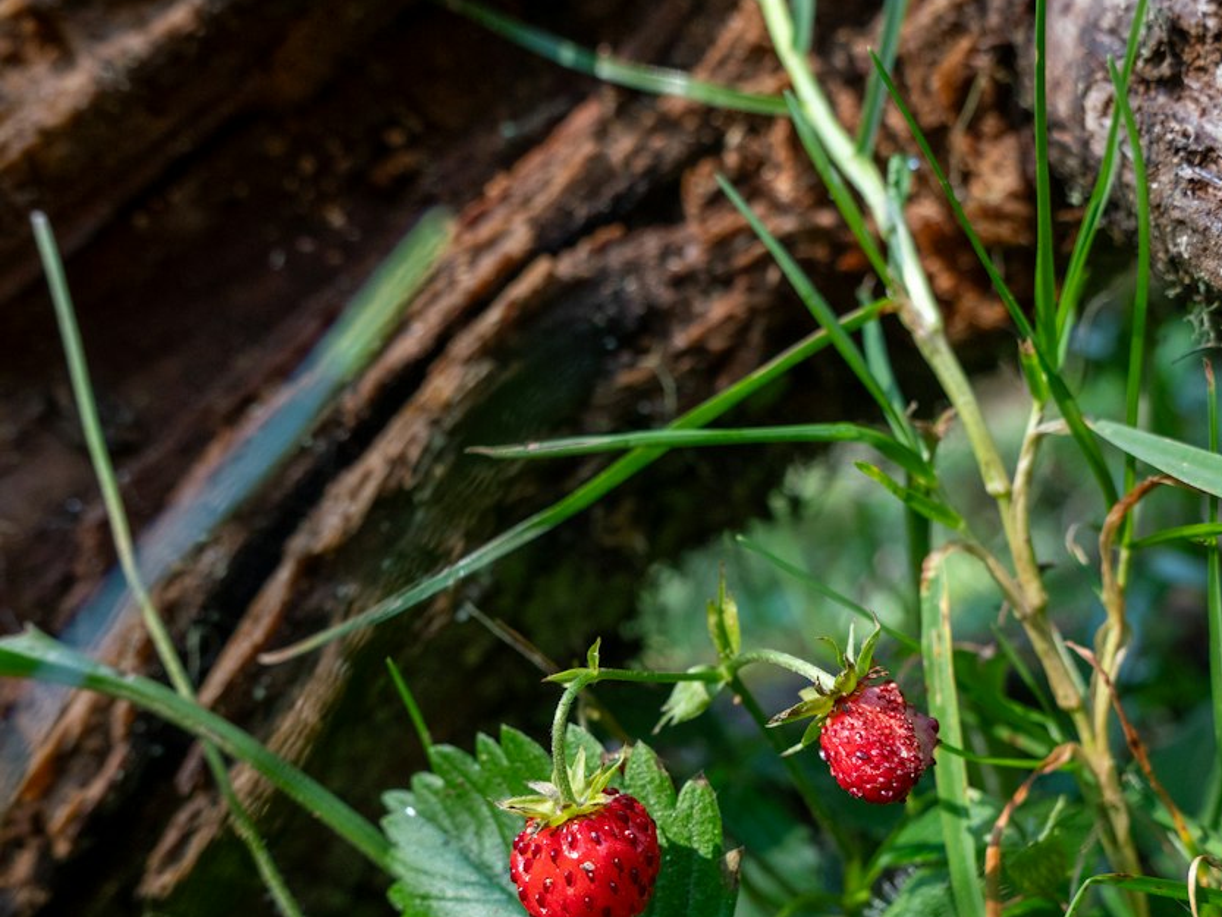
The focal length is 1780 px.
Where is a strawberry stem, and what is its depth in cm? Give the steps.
Pixel: (561, 734)
Edge pixels: (561, 800), (578, 669)
Span in pixels = √((578 − 561)² + (800 − 669)²) = 132 px
Physical span ≈ 1.0 cm
Depth = focal length × physical span / span in pixels = 1780 × 1.0 / 132 = 13.5 cm
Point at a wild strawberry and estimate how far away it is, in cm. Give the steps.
Pixel: (587, 866)
Edge pixels: (525, 910), (655, 823)
Span in pixels = √((655 − 525)² + (910 − 823)²) = 156 px
Physical span ≈ 1.2 cm
Depth = focal length × physical span / span in pixels = 1780 × 1.2 / 156 = 13.7 cm
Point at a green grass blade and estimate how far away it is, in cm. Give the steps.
Pixel: (578, 496)
Edge pixels: (273, 655), (883, 302)
Span in pixels = √((883 − 273)² + (655 − 302)²) = 705 px
Physical span ≈ 6.2 cm
Depth = focal length × physical span / span in pixels = 1780 × 6.2 / 705 = 15.7 cm
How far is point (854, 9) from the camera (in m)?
0.222
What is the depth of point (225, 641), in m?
0.203
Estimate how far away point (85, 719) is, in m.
0.198
